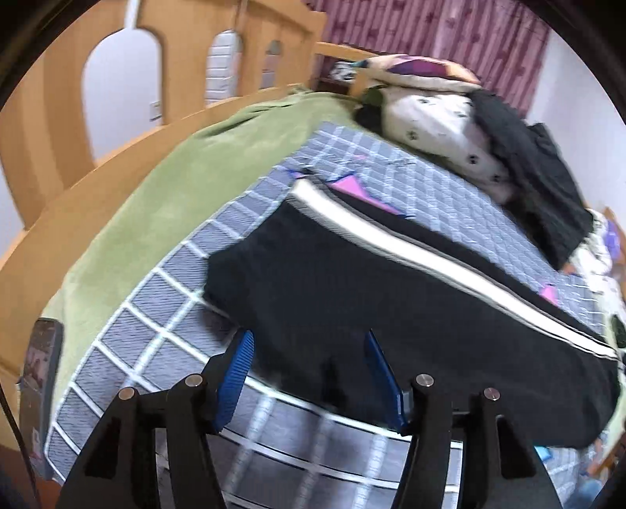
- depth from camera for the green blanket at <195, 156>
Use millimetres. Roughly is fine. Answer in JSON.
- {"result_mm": 314}
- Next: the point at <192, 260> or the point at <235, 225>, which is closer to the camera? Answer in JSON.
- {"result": "point at <192, 260>"}
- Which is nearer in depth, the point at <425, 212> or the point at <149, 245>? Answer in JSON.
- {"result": "point at <149, 245>"}
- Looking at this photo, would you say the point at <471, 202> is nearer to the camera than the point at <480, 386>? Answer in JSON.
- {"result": false}
